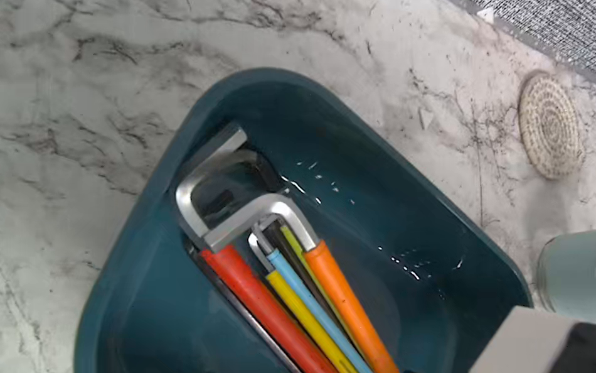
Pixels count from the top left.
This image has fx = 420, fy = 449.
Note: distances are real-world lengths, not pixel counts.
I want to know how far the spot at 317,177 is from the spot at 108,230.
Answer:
11.0 cm
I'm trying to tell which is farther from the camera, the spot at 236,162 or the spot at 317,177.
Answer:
The spot at 317,177
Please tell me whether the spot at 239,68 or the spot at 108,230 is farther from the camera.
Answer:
The spot at 239,68
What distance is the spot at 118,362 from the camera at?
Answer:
18.5 cm
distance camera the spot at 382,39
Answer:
31.9 cm
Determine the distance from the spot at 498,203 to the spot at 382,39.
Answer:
16.7 cm
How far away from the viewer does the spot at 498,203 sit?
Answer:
36.1 cm
